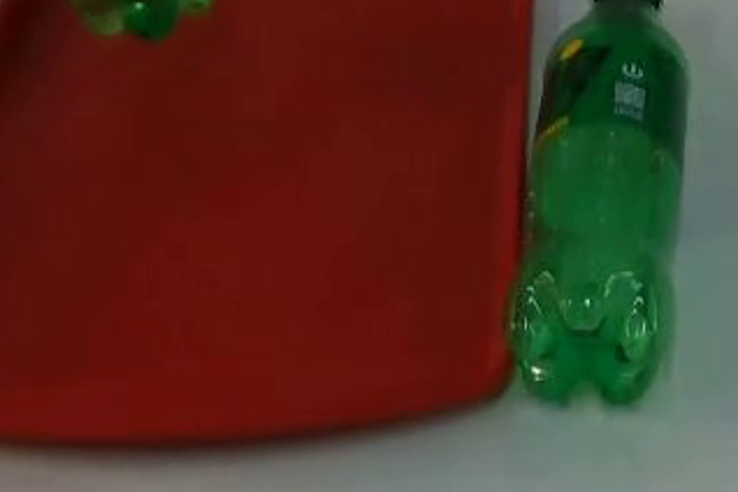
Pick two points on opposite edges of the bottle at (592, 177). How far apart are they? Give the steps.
Real size ≈ 5.7 cm
Endpoints: (530, 173), (680, 183)
Size in pixels = √((680 − 530)² + (183 − 173)²) = 150 px
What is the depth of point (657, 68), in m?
0.552
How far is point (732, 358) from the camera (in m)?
0.528
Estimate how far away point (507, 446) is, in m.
0.505
